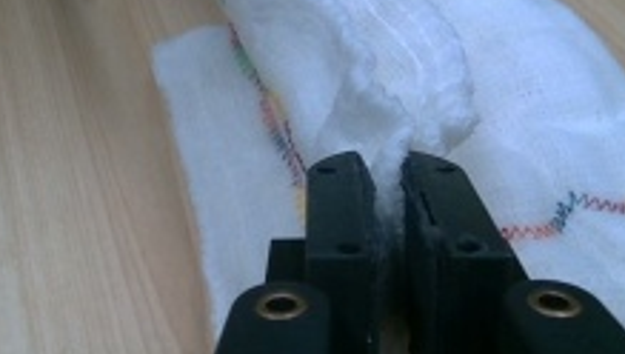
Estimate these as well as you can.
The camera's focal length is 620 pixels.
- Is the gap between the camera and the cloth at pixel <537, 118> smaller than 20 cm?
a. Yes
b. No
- a. Yes
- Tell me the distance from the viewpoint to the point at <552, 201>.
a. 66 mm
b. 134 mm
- b. 134 mm
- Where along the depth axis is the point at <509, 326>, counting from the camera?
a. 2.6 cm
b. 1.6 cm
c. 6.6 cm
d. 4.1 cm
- c. 6.6 cm
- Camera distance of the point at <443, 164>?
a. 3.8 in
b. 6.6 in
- a. 3.8 in
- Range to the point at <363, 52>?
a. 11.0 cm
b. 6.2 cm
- a. 11.0 cm
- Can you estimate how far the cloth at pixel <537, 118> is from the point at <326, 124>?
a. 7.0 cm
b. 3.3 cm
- a. 7.0 cm
